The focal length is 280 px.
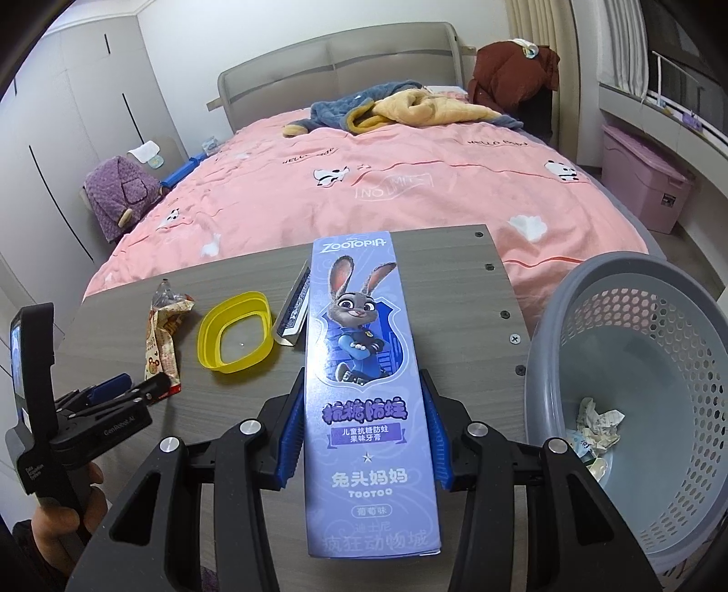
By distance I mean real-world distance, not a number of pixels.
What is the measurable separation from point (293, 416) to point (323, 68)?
2.263 m

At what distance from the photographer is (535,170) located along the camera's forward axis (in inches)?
18.88

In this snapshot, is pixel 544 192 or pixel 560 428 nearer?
pixel 560 428

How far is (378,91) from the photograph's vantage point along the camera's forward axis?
3.177 ft

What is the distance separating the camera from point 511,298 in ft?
0.638

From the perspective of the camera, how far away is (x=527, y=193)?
40.0 centimetres

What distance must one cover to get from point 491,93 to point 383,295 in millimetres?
1584

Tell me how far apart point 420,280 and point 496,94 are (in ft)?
4.818

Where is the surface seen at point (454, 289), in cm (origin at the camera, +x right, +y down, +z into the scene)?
(7.0, -1.2, 21.1)

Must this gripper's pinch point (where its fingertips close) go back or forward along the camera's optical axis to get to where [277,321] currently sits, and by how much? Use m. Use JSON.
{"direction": "forward", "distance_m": 0.078}

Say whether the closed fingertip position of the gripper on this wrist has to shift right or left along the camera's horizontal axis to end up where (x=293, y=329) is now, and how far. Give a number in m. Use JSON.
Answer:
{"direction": "left", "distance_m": 0.052}

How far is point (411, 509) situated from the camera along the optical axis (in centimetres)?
7.0

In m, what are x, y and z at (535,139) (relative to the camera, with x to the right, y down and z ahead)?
(0.650, -0.630, 0.778)

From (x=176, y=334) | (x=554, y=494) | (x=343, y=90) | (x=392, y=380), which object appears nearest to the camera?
(x=554, y=494)

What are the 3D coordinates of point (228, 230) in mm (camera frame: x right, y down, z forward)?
(-264, -145, 484)

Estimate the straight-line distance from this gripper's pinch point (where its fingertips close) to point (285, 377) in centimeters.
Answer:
8.5

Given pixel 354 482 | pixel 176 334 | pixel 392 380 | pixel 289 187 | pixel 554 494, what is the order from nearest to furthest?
pixel 554 494
pixel 354 482
pixel 392 380
pixel 176 334
pixel 289 187

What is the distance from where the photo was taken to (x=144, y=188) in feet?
3.845

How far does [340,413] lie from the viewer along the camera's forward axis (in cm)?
9.2

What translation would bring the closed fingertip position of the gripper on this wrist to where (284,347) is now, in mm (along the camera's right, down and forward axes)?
(-63, -4, 79)

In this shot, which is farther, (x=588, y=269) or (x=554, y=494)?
(x=588, y=269)

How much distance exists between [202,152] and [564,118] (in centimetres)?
300.7

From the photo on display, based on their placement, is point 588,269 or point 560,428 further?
point 588,269

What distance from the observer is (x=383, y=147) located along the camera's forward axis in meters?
0.568

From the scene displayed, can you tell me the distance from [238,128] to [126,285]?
210.2 centimetres

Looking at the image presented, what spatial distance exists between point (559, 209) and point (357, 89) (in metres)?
1.906

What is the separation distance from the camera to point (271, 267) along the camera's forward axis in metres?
0.277
